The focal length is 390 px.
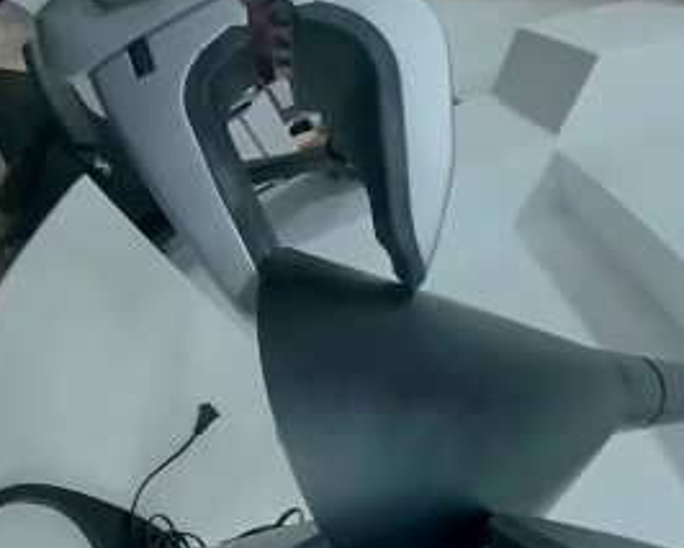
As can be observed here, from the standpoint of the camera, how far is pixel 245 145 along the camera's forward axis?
133.2 cm

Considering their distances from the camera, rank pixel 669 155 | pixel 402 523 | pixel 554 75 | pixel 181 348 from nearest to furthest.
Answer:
1. pixel 402 523
2. pixel 181 348
3. pixel 669 155
4. pixel 554 75

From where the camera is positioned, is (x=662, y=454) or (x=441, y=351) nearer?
(x=441, y=351)

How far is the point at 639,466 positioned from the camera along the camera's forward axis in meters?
0.439

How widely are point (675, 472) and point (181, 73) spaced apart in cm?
71.3

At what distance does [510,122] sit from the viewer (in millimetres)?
922

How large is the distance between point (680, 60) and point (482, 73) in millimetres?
876

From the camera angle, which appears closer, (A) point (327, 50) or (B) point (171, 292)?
(A) point (327, 50)

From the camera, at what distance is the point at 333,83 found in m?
0.146

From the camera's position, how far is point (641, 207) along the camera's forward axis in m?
0.585

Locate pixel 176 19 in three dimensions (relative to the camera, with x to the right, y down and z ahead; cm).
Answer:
(-5.2, -7.7, 11.0)

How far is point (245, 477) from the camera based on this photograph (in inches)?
20.13

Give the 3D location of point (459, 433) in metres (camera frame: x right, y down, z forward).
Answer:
(0.033, 0.046, 0.103)

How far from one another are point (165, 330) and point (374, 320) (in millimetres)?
504

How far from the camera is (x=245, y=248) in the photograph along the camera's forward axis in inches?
4.85

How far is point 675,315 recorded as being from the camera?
0.543 meters

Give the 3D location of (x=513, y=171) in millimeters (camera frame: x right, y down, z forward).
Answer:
(386, -249, 839)

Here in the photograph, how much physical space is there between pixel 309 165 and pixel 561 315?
605 millimetres

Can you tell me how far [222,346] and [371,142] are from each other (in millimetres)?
566

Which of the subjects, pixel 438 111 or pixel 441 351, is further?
pixel 438 111

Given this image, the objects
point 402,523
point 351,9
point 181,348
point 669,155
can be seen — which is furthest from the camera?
point 669,155

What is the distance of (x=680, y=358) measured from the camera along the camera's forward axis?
50.9 cm

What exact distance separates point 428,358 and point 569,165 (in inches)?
34.66
